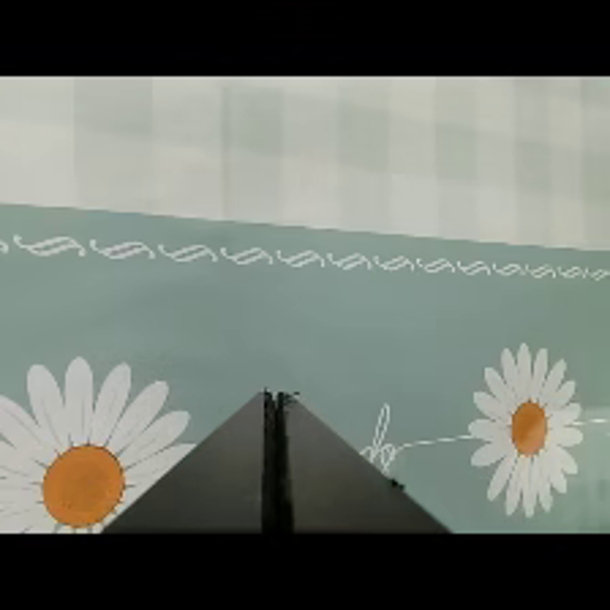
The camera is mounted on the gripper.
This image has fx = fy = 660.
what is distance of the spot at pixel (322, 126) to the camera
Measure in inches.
15.1 in
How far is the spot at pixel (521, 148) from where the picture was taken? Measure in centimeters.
47.3 cm
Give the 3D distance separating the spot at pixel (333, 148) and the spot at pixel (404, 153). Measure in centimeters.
5.5 cm
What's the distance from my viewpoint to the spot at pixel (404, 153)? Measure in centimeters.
41.7 cm
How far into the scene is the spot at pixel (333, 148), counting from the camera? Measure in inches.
15.3 in
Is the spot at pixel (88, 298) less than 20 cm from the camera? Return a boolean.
false
